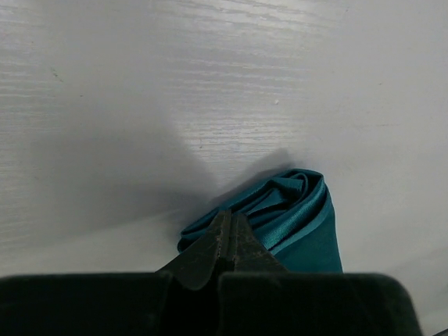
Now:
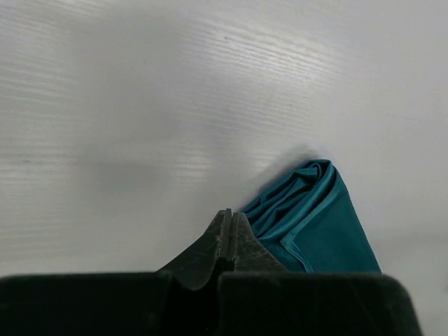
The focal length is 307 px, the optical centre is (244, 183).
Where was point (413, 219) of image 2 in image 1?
[402, 235]
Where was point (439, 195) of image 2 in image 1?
[434, 202]
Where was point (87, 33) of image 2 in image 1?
out of view
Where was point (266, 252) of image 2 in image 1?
on the gripper
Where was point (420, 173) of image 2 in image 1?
[407, 185]
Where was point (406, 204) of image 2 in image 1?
[392, 222]
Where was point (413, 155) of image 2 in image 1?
[396, 167]
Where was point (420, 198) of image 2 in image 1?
[409, 212]
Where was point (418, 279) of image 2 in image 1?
[414, 288]
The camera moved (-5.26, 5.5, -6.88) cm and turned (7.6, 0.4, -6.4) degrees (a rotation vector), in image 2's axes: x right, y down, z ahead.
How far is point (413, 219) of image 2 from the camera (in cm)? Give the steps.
Match in image 1: (402, 235)
Lens distortion: small
Corrected for the turn = (402, 235) rotated by (-7.6, -0.4, 6.4) degrees = (396, 296)
Parallax in y = 296 − 219 = 77 px
Pixels from centre = 296 − 183 = 113 px
Depth = (focal length × move down − pixels from centre × move ahead) ÷ parallax = (307 × 5.5 − 113 × (-6.88)) ÷ 77 = (1688.5 − (-777.44)) ÷ 77 = 2465.94 ÷ 77 = 32.0 cm
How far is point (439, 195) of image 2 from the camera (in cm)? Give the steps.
Match in image 1: (434, 202)
Lens distortion: small
Corrected for the turn = (434, 202) rotated by (-7.6, -0.4, 6.4) degrees = (430, 265)
Parallax in y = 265 − 195 = 70 px
Pixels from centre = 265 − 183 = 82 px
Depth = (focal length × move down − pixels from centre × move ahead) ÷ parallax = (307 × 5.5 − 82 × (-6.88)) ÷ 70 = (1688.5 − (-564.16)) ÷ 70 = 2252.66 ÷ 70 = 32.2 cm
